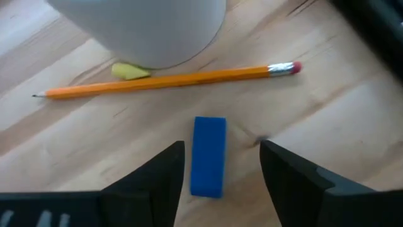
Say the depth of the yellow scrap near (131, 71). Use a full sentence. The depth of the yellow scrap near (131, 71) is 14.0 cm.
teleop check: sideways distance from claw to the orange pencil near (170, 79)? Use a full sentence. The TCP must translate sideways to align with the orange pencil near (170, 79), by 3.4 cm left.
How far laterally do the gripper fingers have to travel to be aligned with the yellow scrap near (131, 71)? Use a full sentence. Laterally, the yellow scrap near (131, 71) lies away from the gripper tips by 6.2 cm left.
Vertical offset of the white plant pot near (139, 25) w.r.t. gripper axis, end-effector frame. Use a full sentence. In the gripper's frame, the white plant pot near (139, 25) sits relative to its pointing line, up or down, at 6.1 cm up.
How far apart sideways are the gripper tips and the white plant pot near (139, 25), and in what direction? Use a full sentence. For the fingers to line up with the white plant pot near (139, 25), the hand should shift 4.0 cm left.
How distant is the small blue eraser near (209, 156) from the gripper fingertips? Use a full sentence. Measured at the fingertips, my distance to the small blue eraser near (209, 156) is 1.7 cm.
By how much should the gripper move forward to bring its tips level with the orange pencil near (170, 79)? Use a full sentence. Looking down the gripper's axis, the fingertips are behind the orange pencil near (170, 79) by 3.8 cm.
